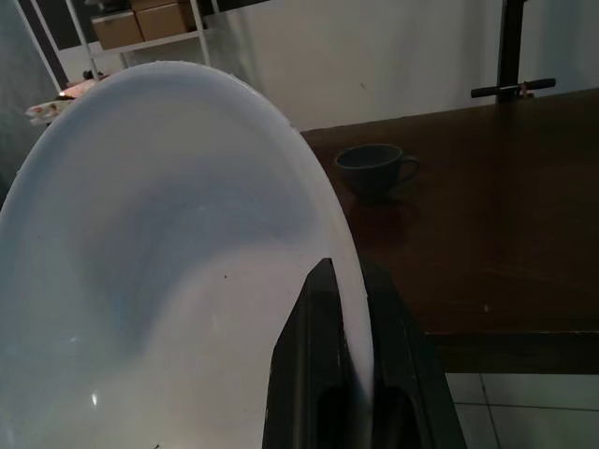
The camera is separated from pixel column 140, row 435 by 13 centimeters.
The camera sees pixel column 110, row 87 at a depth of 10 centimeters.
Relative to the camera, pixel column 133, row 131 sits at a depth of 12 centimeters.
